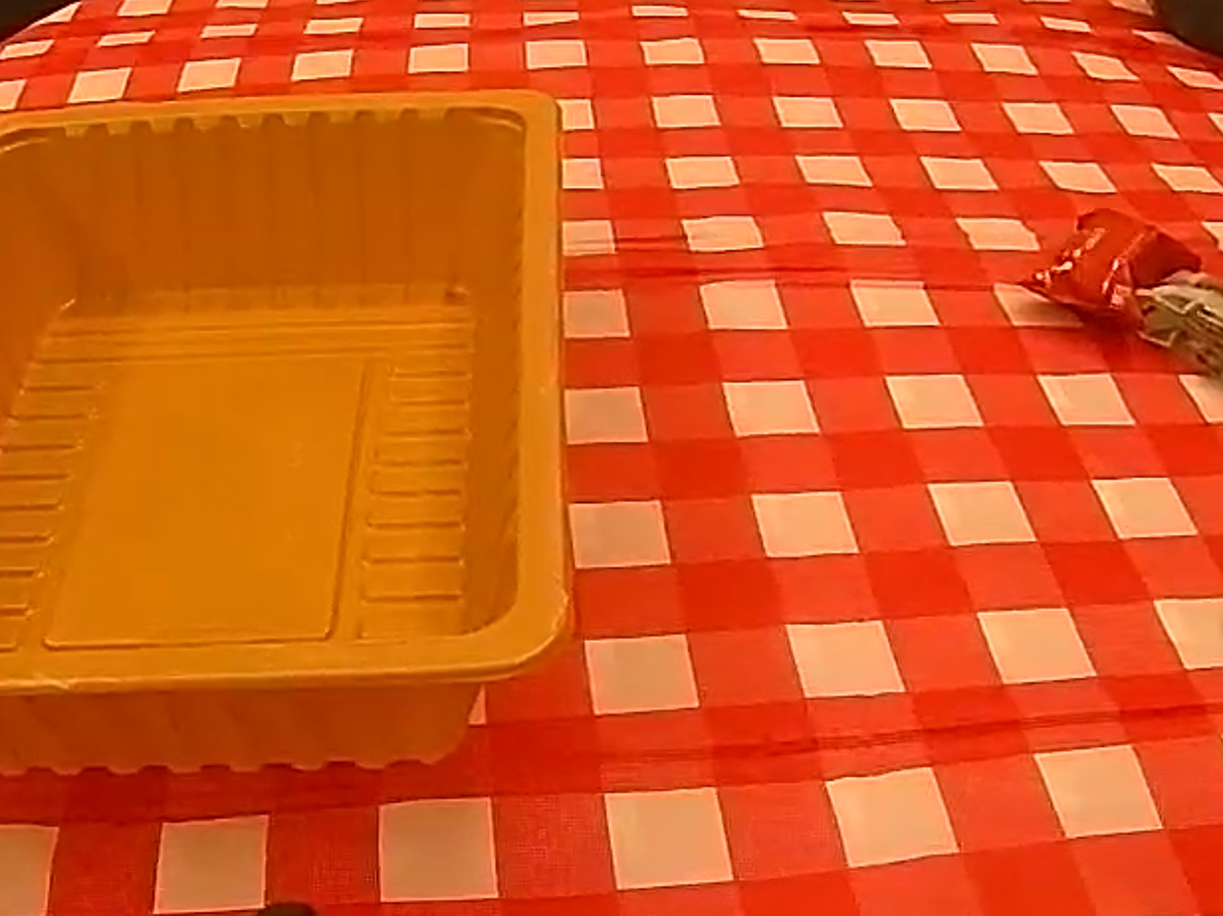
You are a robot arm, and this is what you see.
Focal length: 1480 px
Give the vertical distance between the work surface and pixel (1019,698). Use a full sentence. Measured up from the work surface, pixel (1019,698) is at 0.000 m.
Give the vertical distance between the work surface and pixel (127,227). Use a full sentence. Relative to the work surface, the height of pixel (127,227) is 0.026 m.
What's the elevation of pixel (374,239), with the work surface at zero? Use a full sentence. Measured up from the work surface, pixel (374,239) is at 0.019 m.
